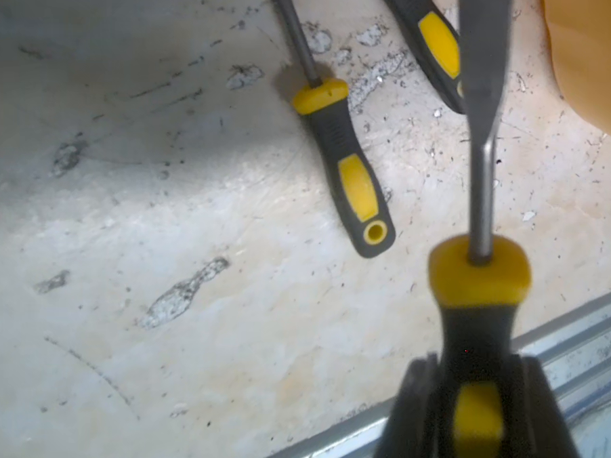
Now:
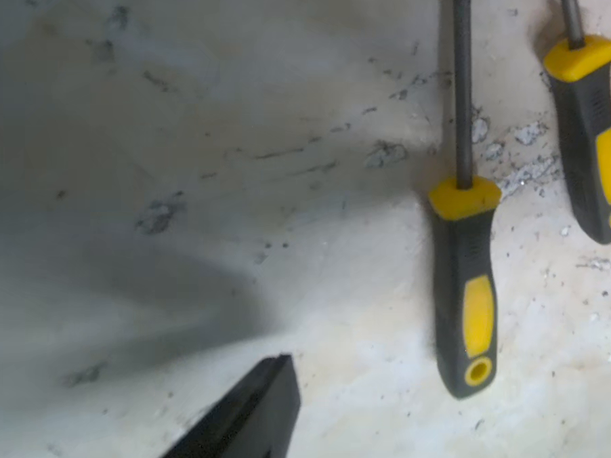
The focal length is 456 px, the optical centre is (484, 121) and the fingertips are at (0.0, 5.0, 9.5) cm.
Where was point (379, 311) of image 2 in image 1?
[285, 203]
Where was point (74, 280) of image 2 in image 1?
[21, 210]
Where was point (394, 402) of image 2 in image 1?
[325, 276]
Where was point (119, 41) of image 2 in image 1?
out of view
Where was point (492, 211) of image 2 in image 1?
[343, 101]
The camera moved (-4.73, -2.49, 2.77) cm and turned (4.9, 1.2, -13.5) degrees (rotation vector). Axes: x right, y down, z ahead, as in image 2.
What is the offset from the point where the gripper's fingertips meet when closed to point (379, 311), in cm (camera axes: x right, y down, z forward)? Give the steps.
In image 1: (285, 203)
Lens distortion: small
Without the rotation = (285, 203) rotated by (-4.9, -1.2, 13.5) degrees = (252, 193)
Disparity in x = 252 - 379 = -127 px
Pixels from centre = 252 - 484 = -232 px
Depth = (focal length × move right - pixels from centre × move ahead) / disparity = (456 × (-4.73) - (-232) × 2.77) / (-127) = (-2156.88 - (-642.64)) / (-127) = -1514.24 / (-127) = 11.9 cm
Right of the camera ≈ -2.8 cm
Down from the camera ≈ 4.7 cm
Offset = (right, down, depth) - fingertips = (-2.8, 4.7, 11.9) - (0.0, 5.0, 9.5) = (-2.8, -0.3, 2.4) cm
Between the fingers? no
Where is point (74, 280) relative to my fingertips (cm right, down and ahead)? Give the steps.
In image 1: (21, 210)
Lens distortion: small
Without the rotation = (21, 210) rotated by (-4.9, -1.2, 13.5) degrees = (-17, 137)
Disparity in y = 137 - 280 = -143 px
Pixels from centre = 137 - 121 = 16 px
Depth = (focal length × move down - pixels from centre × move ahead) / disparity = (456 × (-2.49) - 16 × 2.77) / (-143) = (-1135.44 - 44.32) / (-143) = -1179.76 / (-143) = 8.3 cm
Right of the camera ≈ -7.5 cm
Down from the camera ≈ 2.7 cm
Offset = (right, down, depth) - fingertips = (-7.5, 2.7, 8.3) - (0.0, 5.0, 9.5) = (-7.5, -2.3, -1.2) cm
Between the fingers? no
